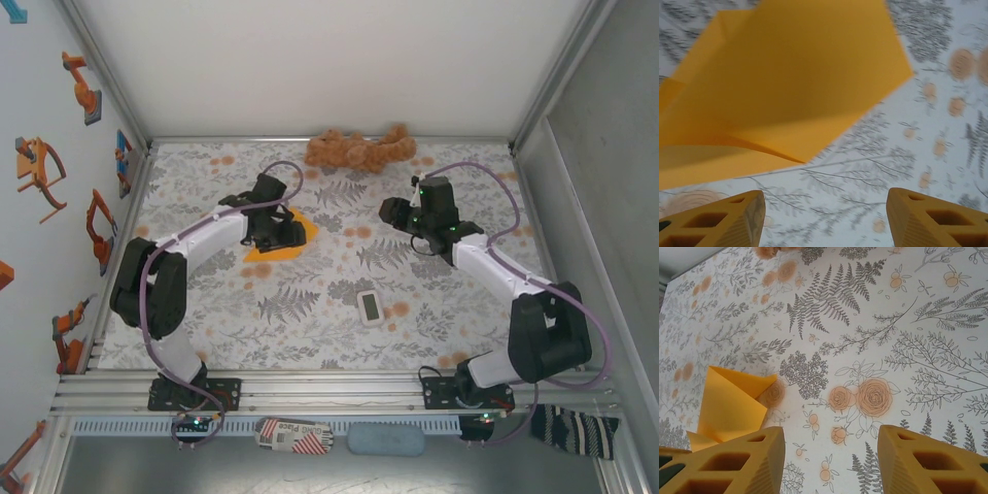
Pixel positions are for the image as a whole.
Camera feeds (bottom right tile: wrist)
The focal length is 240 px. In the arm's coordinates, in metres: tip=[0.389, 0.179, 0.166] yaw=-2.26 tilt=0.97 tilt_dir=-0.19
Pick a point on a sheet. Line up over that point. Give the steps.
Sheet: at (733, 406)
Going straight down, the gripper lands at: (927, 437)
Gap right in the image ≈ -0.234 m
Gap up in the image ≈ 0.040 m
Image right, in the arm's axes = (cos(yaw), sin(yaw)) = (cos(-2.26), sin(-2.26)) = (-0.636, -0.772)
Image up, in the arm's axes = (-sin(yaw), cos(yaw)) = (0.772, -0.636)
Move = gap right × image right + gap up × image up = -0.234 × (-0.636, -0.772) + 0.040 × (0.772, -0.636) = (0.180, 0.155) m
New position = tip + move = (0.389, 0.179) + (0.180, 0.155) = (0.569, 0.334) m
Length of the move = √(0.180² + 0.155²) = 0.238 m
Lined up before moving (within 0.02 m)? 0.238 ≥ 0.02, so no
